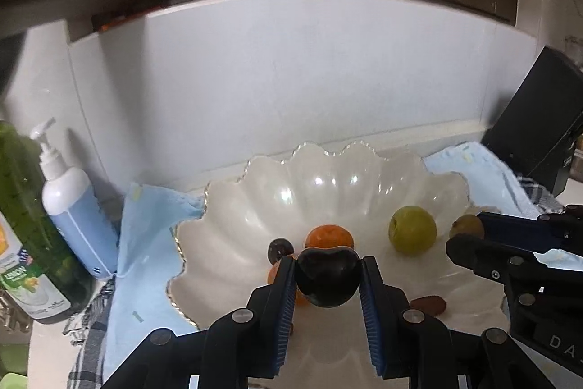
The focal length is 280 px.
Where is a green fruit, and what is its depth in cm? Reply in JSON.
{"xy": [412, 228], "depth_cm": 24.8}
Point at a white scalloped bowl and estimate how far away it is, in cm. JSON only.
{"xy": [354, 189], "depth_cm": 32.1}
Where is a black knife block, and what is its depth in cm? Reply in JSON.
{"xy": [534, 134], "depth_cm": 34.0}
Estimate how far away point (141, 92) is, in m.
0.218
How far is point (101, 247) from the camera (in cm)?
21.5
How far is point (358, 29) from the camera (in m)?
0.277
